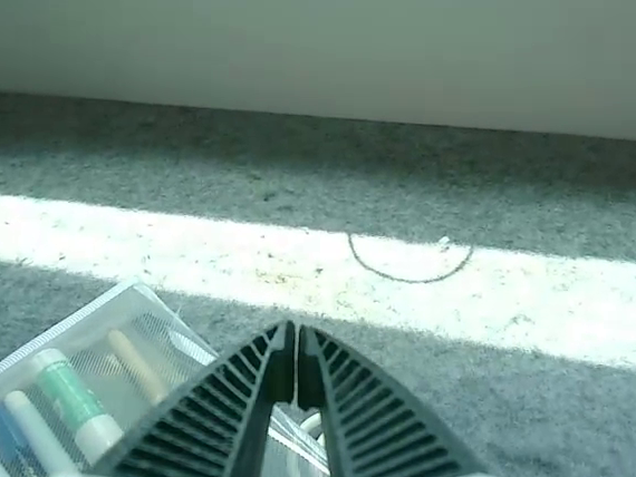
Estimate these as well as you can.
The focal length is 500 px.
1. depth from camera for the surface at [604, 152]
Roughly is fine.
45 cm
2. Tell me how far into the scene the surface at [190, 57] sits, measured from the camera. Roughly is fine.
51 cm
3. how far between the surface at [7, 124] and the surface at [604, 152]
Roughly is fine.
58 cm
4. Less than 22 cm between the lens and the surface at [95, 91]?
nope
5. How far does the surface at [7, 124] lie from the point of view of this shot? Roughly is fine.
53 cm
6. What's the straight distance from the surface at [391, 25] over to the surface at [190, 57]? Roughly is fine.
20 cm
